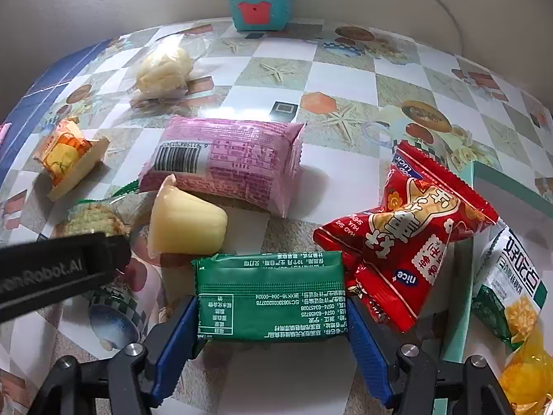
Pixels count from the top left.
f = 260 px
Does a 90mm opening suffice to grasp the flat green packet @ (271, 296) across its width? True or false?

True

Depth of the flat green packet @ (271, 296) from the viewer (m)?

Approximately 0.110m.

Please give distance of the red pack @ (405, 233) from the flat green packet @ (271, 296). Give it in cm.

My estimate is 6.8cm.

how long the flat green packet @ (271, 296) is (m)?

around 0.067m

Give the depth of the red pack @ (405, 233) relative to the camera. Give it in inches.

That's 4.1in.

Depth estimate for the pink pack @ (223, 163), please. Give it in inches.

Depth: 5.3in.

